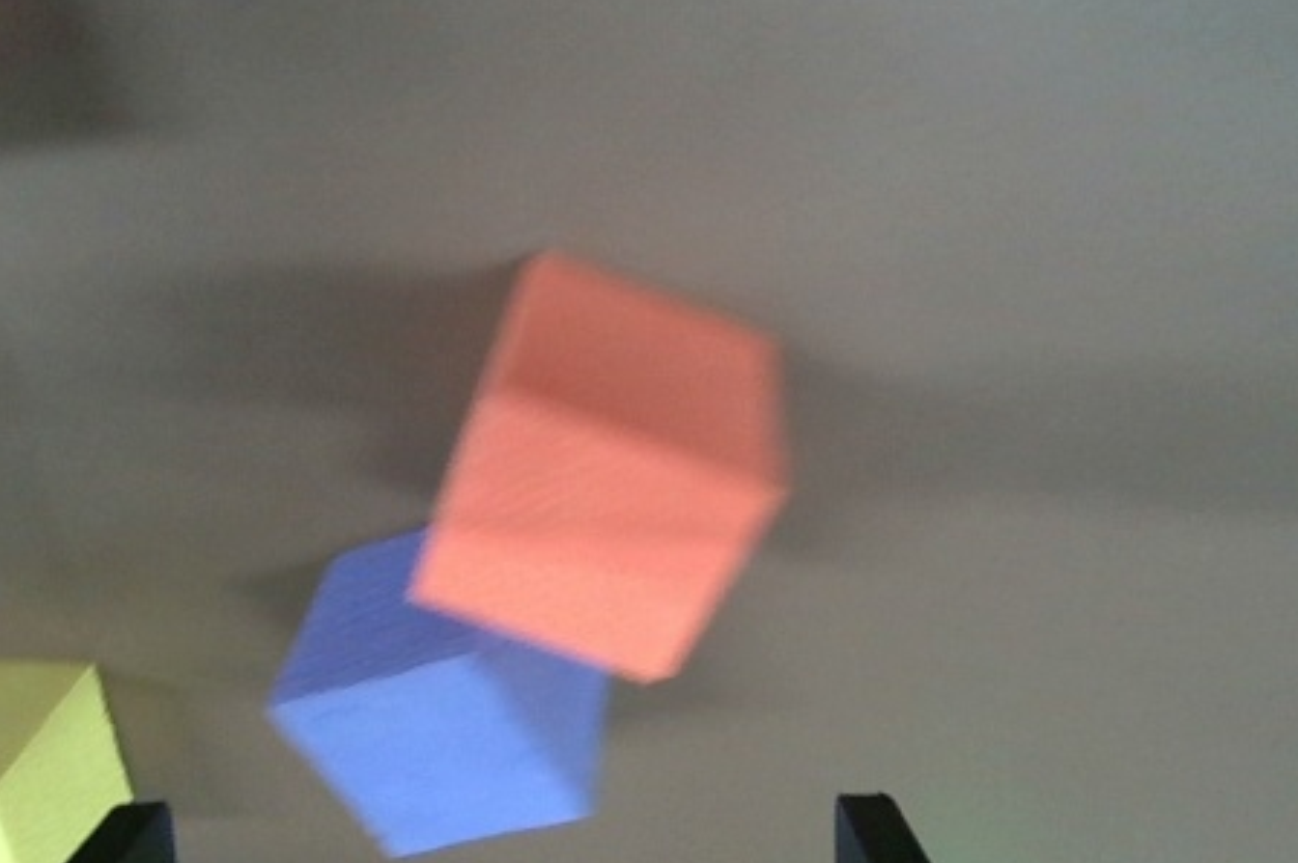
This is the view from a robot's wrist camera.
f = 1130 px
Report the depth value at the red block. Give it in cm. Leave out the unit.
22.3
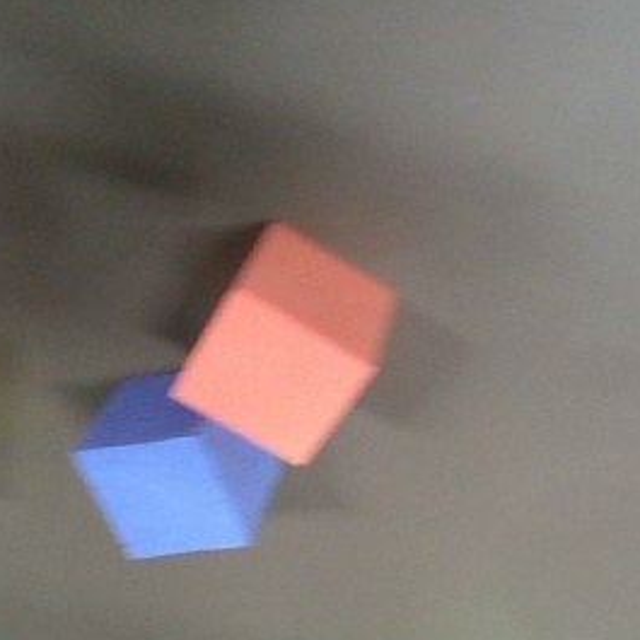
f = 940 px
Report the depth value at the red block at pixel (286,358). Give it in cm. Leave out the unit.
35.7
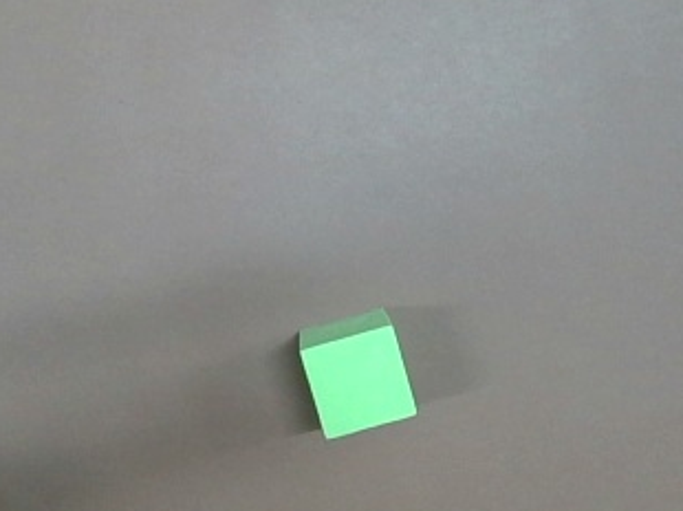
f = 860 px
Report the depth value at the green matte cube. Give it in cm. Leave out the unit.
53.5
